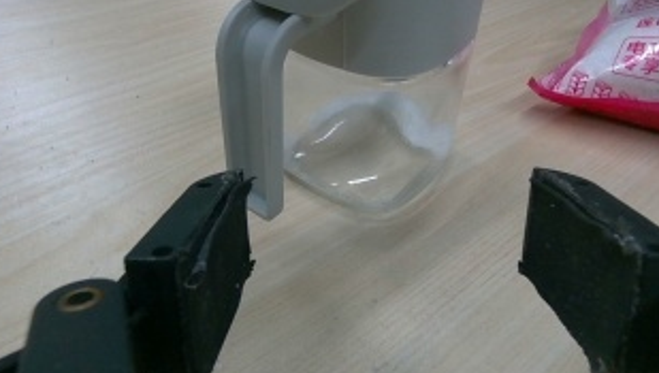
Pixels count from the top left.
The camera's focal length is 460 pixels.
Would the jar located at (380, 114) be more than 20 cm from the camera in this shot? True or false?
true
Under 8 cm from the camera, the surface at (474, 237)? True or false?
false
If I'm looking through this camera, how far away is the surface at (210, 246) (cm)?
7.7 cm
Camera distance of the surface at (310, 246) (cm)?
18.7 cm
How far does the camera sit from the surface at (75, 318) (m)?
0.064 m
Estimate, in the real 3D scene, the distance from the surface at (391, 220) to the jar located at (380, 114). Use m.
0.072 m
